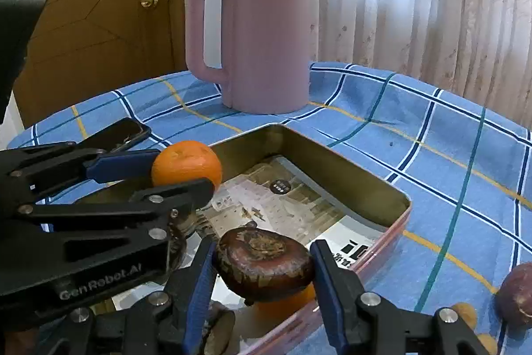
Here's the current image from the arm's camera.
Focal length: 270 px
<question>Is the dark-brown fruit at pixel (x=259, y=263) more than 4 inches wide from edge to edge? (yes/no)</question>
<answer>no</answer>
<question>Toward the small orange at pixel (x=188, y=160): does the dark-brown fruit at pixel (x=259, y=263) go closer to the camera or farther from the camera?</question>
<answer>farther</answer>
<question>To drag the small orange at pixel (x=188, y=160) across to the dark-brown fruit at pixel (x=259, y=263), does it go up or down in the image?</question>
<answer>down</answer>
